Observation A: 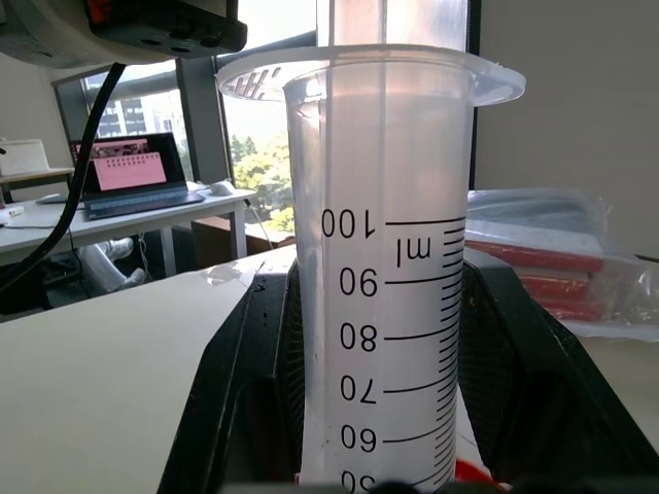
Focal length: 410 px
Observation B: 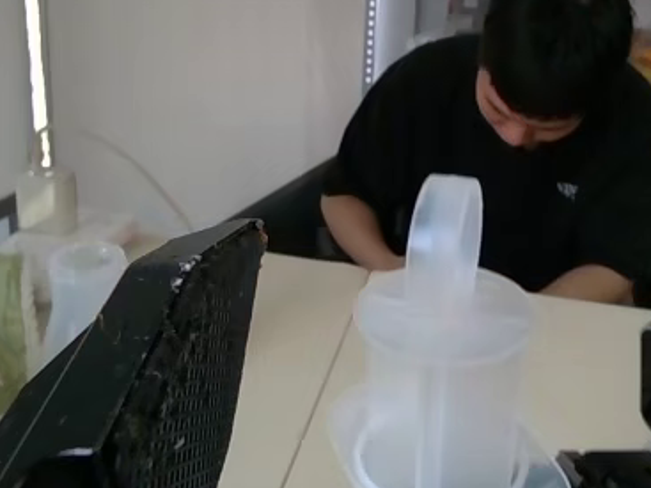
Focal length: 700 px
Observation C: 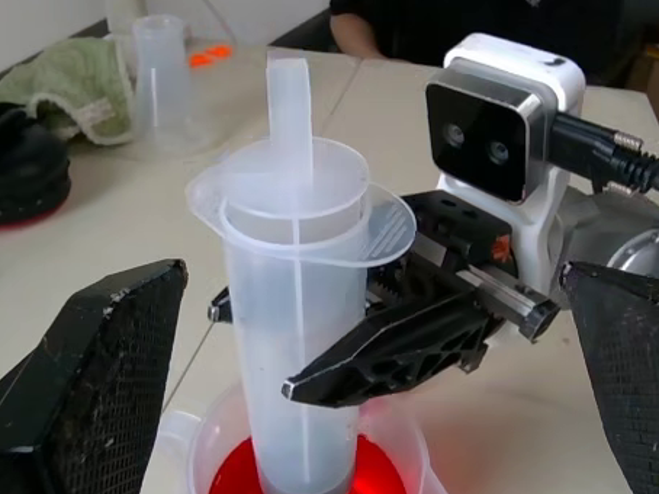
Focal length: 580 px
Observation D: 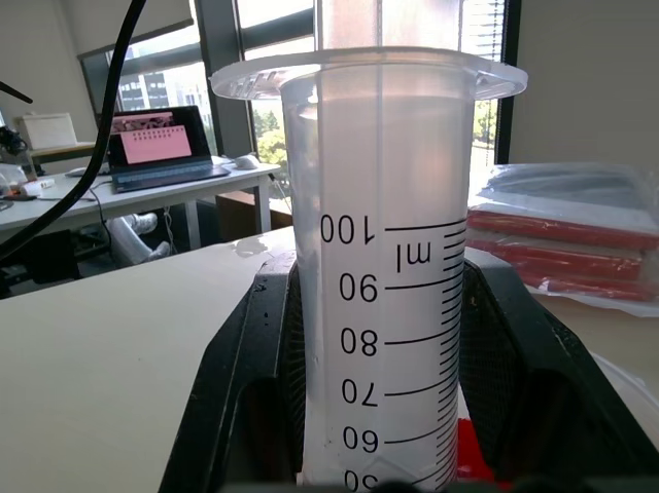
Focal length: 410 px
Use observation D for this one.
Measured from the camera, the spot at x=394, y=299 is 2.7 in away.
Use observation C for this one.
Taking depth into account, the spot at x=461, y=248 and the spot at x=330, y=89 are 23.3 in apart.
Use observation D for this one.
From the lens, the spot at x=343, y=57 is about 2.5 in away.
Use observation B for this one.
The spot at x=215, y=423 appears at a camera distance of 3.3 in.
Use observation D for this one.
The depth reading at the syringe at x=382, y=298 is 2.7 in.
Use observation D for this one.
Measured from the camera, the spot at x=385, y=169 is 2.6 in away.
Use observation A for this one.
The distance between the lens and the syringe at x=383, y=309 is 2.8 in.
